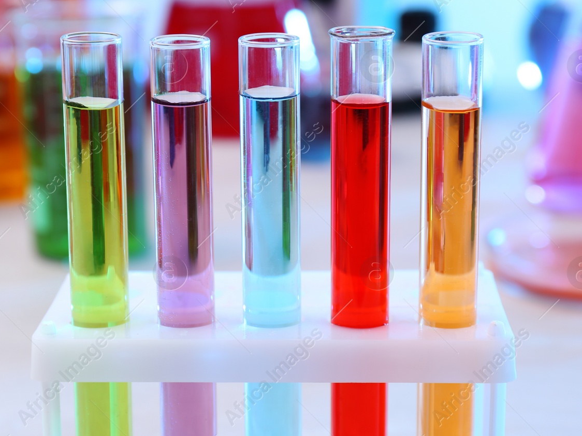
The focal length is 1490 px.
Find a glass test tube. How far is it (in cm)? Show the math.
Location: (361, 175)
Edges: (361, 26), (361, 327)
Size in pixels = 327 - 26 = 301 px
True size ≈ 8.4 cm
Depth = focal length × true size / size in pixels = 1490 × 8.4 / 301 = 41.6 cm
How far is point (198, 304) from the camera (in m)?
0.423
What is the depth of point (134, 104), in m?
0.600
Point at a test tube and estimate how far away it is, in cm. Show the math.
Location: (183, 179)
Edges: (180, 34), (188, 325)
Size in pixels = √((188 - 180)² + (325 - 34)²) = 291 px
True size ≈ 8.1 cm
Depth = focal length × true size / size in pixels = 1490 × 8.1 / 291 = 41.5 cm
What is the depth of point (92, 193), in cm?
42.0
